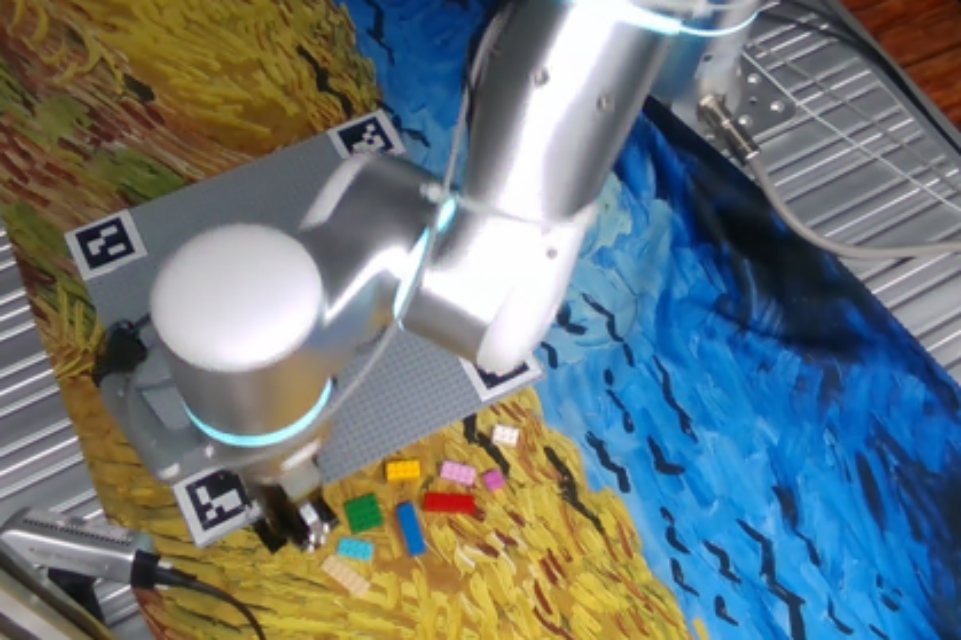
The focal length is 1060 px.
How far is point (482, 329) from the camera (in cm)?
63.3
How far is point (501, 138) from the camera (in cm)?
60.2
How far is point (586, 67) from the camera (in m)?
0.575
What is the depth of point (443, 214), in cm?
64.4
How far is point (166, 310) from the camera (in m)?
0.551
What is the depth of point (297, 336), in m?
0.580
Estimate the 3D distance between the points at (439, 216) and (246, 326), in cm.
15.1
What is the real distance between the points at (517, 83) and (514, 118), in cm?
1.9
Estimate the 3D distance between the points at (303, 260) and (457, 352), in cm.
13.5
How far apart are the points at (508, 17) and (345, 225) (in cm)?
15.2
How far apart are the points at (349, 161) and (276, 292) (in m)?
0.137
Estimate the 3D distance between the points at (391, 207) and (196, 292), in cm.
14.2
